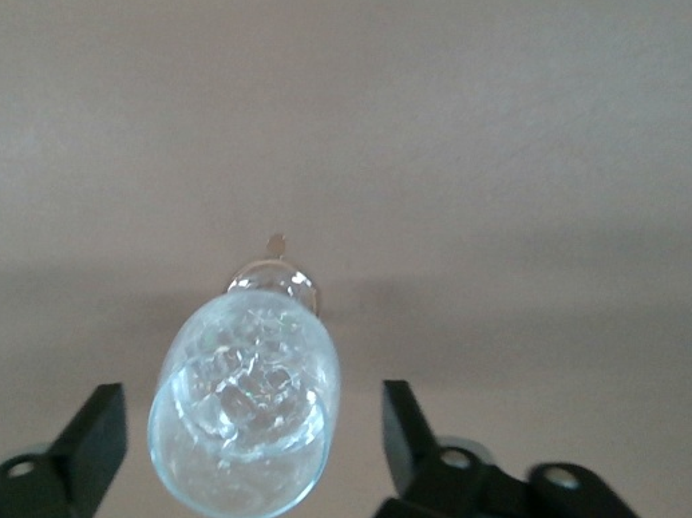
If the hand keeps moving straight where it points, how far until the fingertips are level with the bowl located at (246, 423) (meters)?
approx. 0.016 m
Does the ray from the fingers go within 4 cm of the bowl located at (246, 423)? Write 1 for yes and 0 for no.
1
